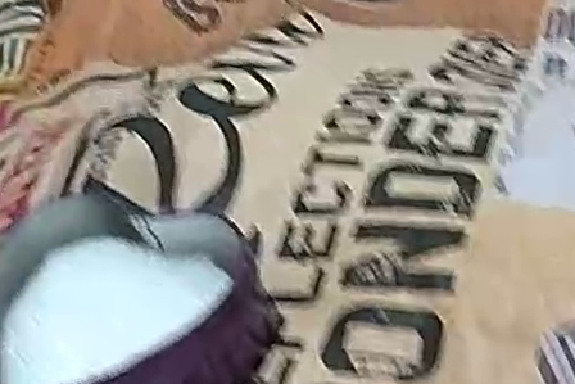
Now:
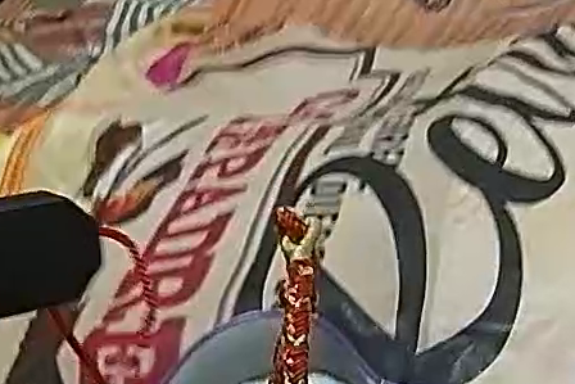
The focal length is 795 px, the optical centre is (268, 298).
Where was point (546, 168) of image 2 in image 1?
[262, 96]
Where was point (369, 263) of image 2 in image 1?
[136, 175]
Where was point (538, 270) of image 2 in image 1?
[254, 153]
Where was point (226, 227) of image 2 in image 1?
[39, 181]
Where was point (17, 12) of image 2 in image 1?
out of view
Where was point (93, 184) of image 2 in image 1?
out of view
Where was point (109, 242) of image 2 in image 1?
out of view
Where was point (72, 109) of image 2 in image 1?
out of view
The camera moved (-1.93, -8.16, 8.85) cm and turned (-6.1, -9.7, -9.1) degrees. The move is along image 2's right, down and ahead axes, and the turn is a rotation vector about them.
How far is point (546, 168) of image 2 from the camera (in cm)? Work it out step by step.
In image 1: (262, 96)
Lens distortion: too large to triangulate
Estimated depth ≈ 25.4 cm
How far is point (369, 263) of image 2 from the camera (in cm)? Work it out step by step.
In image 1: (136, 175)
Lens distortion: small
With the camera's turn undone = (136, 175) rotated by (6.1, 9.7, 9.1) degrees = (298, 80)
Disparity in y = 80 - 263 = -183 px
Pixels from centre = 80 - 298 = -218 px
Depth = (focal length × move down - pixels from centre × move ahead) / disparity = (795 × (-8.16) - (-218) × 8.85) / (-183) = (-6487.2 - (-1929.3)) / (-183) = -4557.9 / (-183) = 24.9 cm
